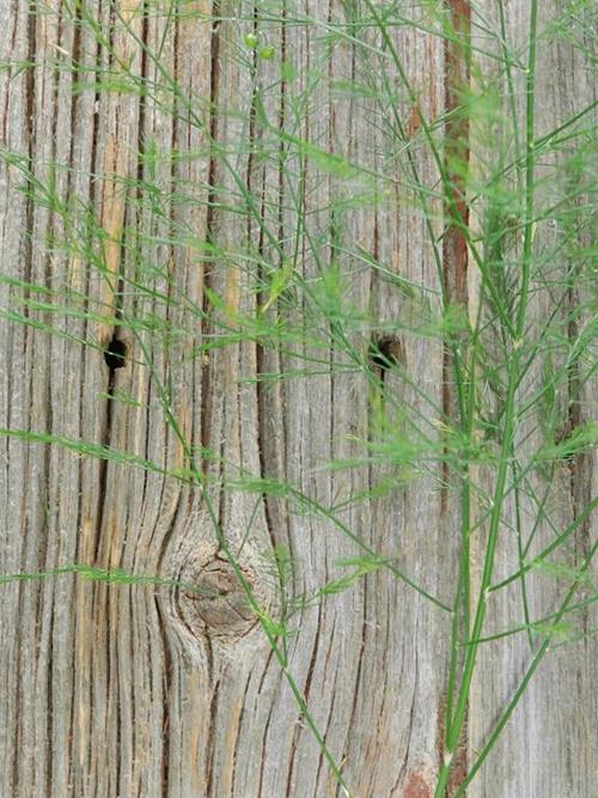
### At what distance from the camera does the wood knot at 217,598 appear? Report lengths in millimeters. No need to be exact.
About 543 millimetres.

### How far is the point at 316,232 from me, looking through this camera? Report lengths in millimeters. No need to be exact.
I'd estimate 553 millimetres.

### What is the distance between the camera and the point at 111,128? Report lengths in millimeters. No need to be exact.
556 millimetres.

### Checking: how far is the wood knot at 217,598 from the point at 316,232? Report lengths in millimeters. No need to be exact.
Close to 113 millimetres.

### What is the distance between the point at 111,128 and the point at 81,65, measured point to point? Report lengths in millimeters. No need to be exact.
approx 21 millimetres

### Looking at this photo, what's the depth of the point at 81,65? Report lengths in millimeters. No need to be exact.
About 549 millimetres from the camera.

